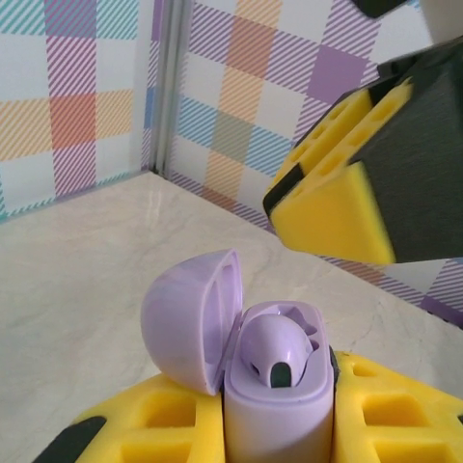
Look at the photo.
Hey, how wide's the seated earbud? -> 0.5 inches
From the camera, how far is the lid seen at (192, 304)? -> 2.5 inches
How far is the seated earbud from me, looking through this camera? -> 2.6 inches
